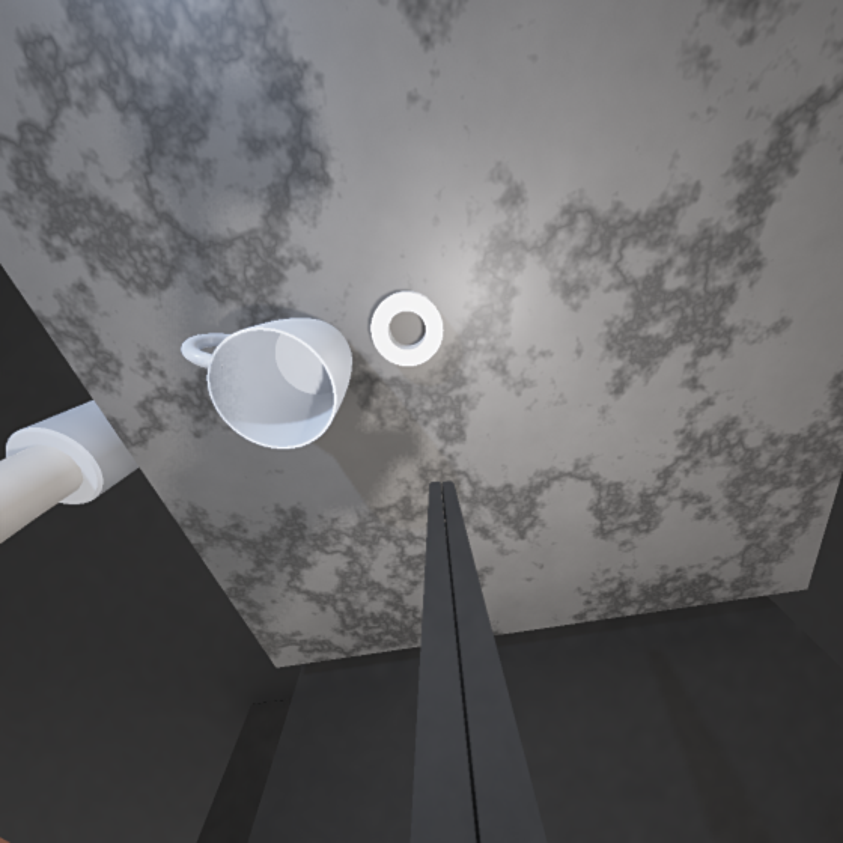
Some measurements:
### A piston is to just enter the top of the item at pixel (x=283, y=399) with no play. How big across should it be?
approximately 8.1 cm

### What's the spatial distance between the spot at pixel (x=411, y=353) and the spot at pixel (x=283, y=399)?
approximately 11.8 cm

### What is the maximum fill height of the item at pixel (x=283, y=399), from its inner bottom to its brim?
approximately 9.0 cm

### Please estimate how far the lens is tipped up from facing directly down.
approximately 24°

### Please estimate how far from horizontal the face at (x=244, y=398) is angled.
approximately 87°

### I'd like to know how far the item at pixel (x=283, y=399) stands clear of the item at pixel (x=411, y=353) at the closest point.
approximately 2.3 cm

